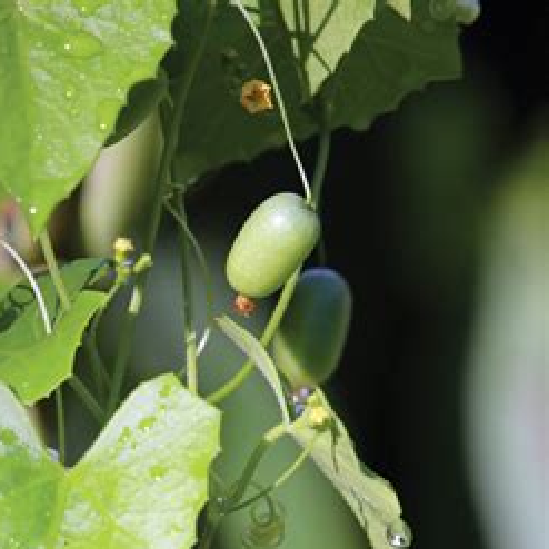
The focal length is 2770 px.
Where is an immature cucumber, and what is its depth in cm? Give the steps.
Pixel: (314, 327)
Edge pixels: (298, 387), (330, 270)
Apparent size = sqrt((330 - 298)^2 + (387 - 270)^2) = 121 px
Real size ≈ 2.1 cm
Depth = focal length * real size / apparent size = 2770 * 2.1 / 121 = 48.1 cm
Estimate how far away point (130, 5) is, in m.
0.423
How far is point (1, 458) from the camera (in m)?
0.427
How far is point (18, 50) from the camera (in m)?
0.425
